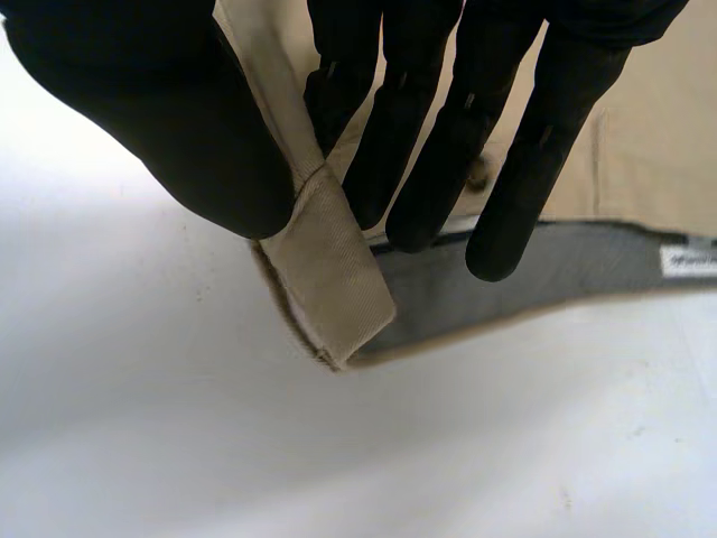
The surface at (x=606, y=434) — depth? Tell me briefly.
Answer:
Looks like 20.9 cm.
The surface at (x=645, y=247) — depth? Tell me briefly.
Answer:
Looks like 23.9 cm.
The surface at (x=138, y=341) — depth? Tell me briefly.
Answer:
Looks like 18.9 cm.
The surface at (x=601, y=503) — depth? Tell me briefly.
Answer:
Looks like 20.3 cm.
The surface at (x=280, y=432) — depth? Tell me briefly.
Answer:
Looks like 19.0 cm.
